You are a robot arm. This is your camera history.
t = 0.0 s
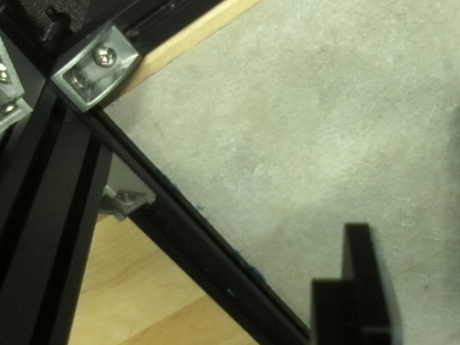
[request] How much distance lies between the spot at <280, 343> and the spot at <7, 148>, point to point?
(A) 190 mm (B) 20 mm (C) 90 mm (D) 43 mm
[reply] A
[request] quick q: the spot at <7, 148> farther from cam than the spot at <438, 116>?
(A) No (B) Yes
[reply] A
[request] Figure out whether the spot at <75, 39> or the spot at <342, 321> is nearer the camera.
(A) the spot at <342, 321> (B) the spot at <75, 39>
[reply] A
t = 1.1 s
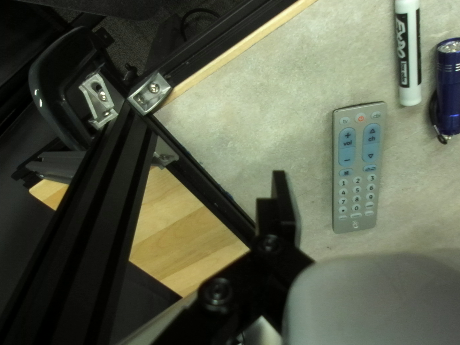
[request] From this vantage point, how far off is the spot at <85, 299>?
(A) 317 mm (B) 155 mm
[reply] B
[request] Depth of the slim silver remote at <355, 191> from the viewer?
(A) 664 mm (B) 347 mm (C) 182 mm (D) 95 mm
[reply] B
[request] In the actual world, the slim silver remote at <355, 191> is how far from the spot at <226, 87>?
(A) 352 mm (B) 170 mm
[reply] B
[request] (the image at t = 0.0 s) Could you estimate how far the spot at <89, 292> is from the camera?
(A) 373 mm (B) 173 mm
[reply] A
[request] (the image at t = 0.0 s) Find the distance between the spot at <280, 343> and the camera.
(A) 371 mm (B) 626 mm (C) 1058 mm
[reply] A
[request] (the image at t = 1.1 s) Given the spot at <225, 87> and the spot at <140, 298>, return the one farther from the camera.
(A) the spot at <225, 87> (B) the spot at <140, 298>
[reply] B
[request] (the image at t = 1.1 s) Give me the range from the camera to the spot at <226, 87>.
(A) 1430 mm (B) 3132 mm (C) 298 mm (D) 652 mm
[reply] C
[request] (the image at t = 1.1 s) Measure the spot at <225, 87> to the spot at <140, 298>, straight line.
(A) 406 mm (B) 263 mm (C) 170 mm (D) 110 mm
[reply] A
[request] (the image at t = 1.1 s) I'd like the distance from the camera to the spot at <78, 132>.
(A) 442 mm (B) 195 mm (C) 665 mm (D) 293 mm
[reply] D
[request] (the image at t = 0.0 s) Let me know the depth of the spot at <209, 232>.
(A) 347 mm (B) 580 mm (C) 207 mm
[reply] A
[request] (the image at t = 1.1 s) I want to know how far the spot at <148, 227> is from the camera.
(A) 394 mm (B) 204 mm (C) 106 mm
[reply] A
